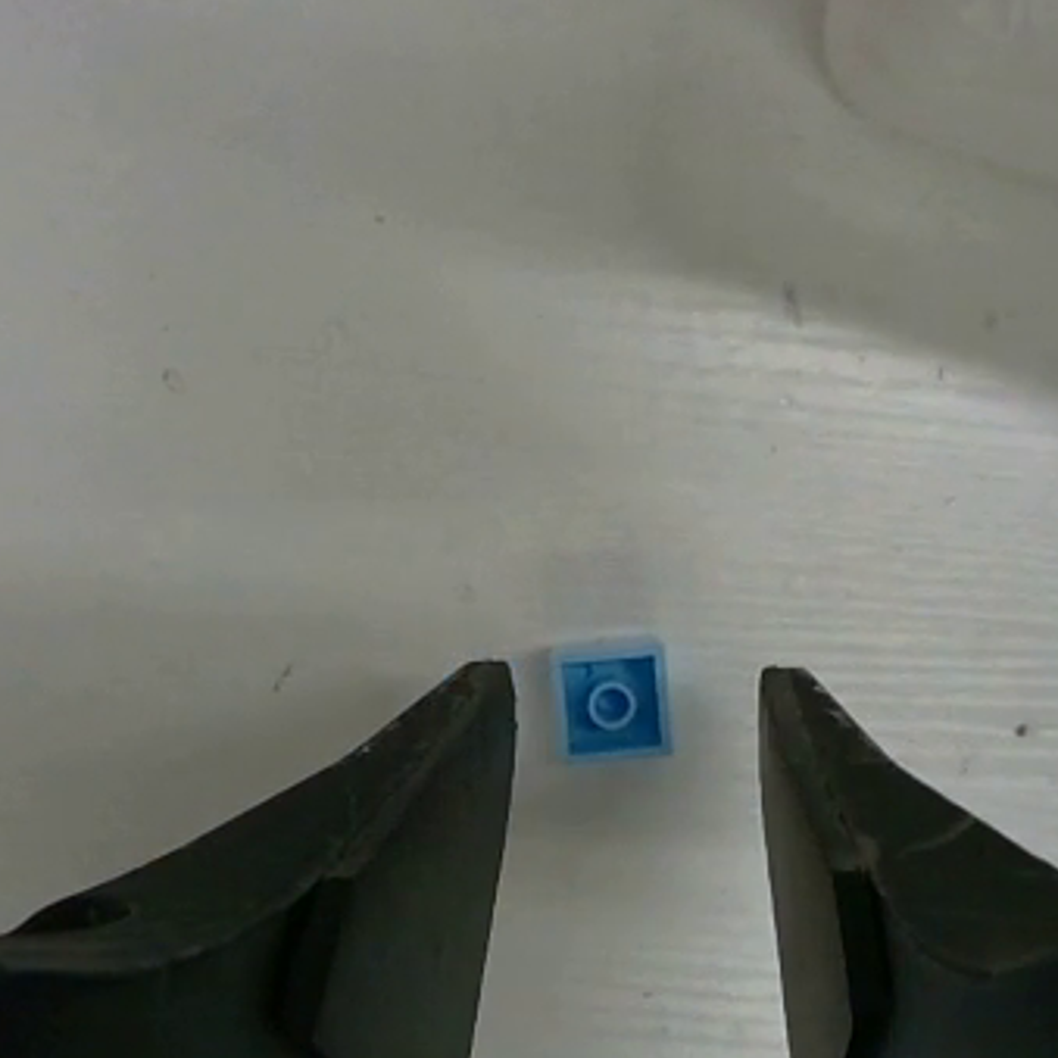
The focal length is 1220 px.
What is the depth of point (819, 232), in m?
0.18
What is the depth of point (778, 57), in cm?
17.7
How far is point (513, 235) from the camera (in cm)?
17.5
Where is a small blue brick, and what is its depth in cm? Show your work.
Location: (613, 706)
Endpoints: (607, 645), (616, 757)
Span in pixels = √((616 − 607)² + (757 − 645)²) = 112 px
True span ≈ 1.6 cm
Distance from the camera = focal length × true span ÷ span in pixels = 1220 × 1.6 ÷ 112 = 17.4 cm
